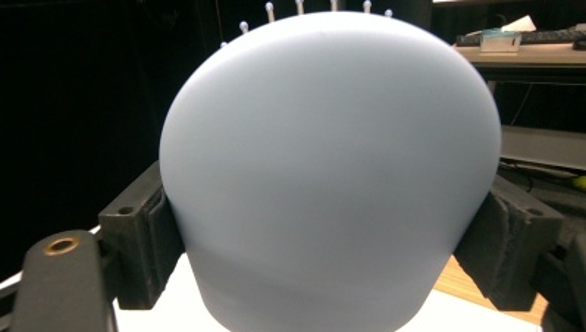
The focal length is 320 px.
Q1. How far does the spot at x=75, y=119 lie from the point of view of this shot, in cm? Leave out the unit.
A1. 99.7

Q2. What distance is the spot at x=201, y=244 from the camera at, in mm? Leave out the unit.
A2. 80

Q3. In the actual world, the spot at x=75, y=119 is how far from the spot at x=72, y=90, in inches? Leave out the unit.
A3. 3.6

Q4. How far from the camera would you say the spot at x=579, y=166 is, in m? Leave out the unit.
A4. 1.271

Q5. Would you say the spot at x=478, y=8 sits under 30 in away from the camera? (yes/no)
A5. no

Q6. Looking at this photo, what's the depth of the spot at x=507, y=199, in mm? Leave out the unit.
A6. 76

